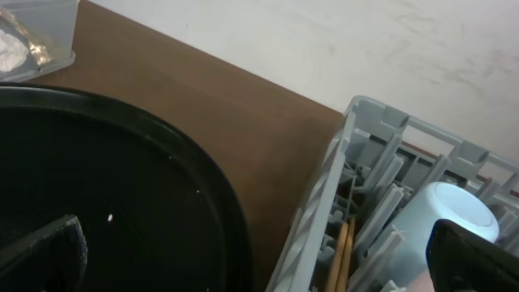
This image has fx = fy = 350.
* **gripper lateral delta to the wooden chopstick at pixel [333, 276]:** Right 6.6 centimeters.
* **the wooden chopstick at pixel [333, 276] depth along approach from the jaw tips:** 13.1 centimeters.
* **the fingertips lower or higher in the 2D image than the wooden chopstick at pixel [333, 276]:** Higher.
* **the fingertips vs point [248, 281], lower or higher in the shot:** Higher.
